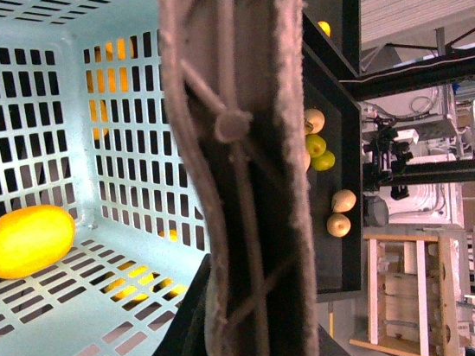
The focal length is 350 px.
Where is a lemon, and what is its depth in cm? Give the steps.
Pixel: (26, 241)
Opposite edges: (11, 212), (39, 270)
Span in the image = √((39 - 11)² + (270 - 212)²) = 64 px
Actual span ≈ 5.5 cm
Distance = focal length · actual span / span in the image = 350 · 5.5 / 64 = 30.1 cm
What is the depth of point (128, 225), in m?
0.351
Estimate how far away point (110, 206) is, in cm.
35.9
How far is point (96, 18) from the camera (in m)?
0.274
